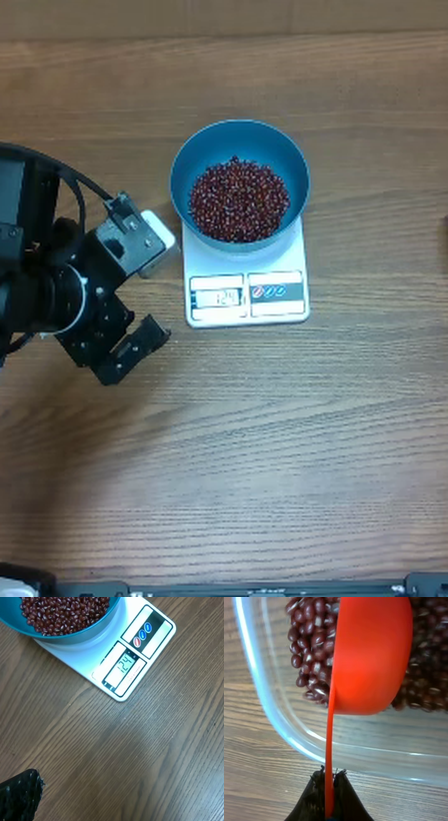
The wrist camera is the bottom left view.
Is the target, the scale at pixel (126, 665), left or right of where the fingers are?
Answer: left
How far forward until the jaws are level with the scale at pixel (126, 665)?
Answer: approximately 9.1 in
How far apart are the jaw tips and the bowl at pixel (9, 622)?
Answer: approximately 9.1 in
